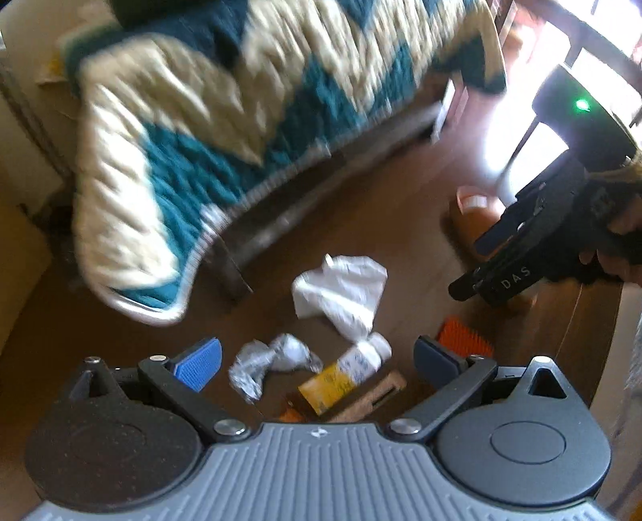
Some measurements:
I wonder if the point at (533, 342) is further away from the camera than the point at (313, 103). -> yep
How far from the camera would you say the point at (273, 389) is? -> From the lens, the point at (273, 389) is about 408 millimetres away.
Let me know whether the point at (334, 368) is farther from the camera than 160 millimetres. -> yep
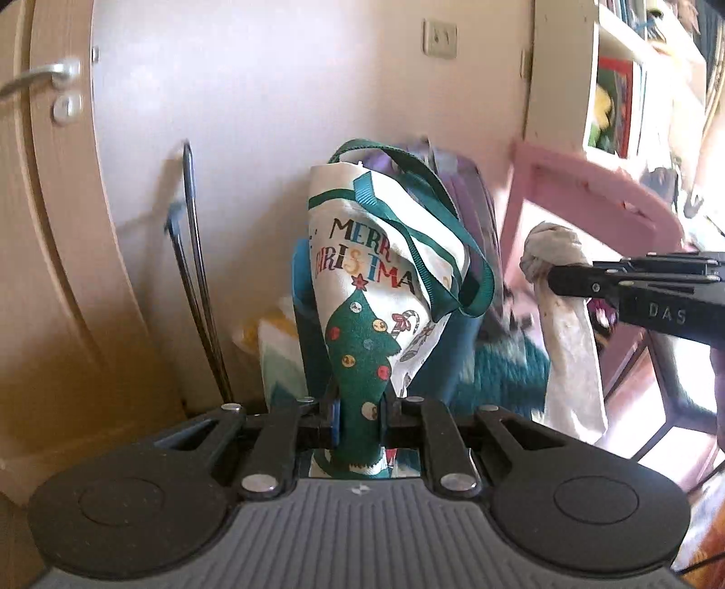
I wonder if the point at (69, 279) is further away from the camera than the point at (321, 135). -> nope
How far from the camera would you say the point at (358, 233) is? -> From the lens, the point at (358, 233) is about 136 millimetres away.
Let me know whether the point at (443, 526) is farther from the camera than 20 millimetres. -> yep
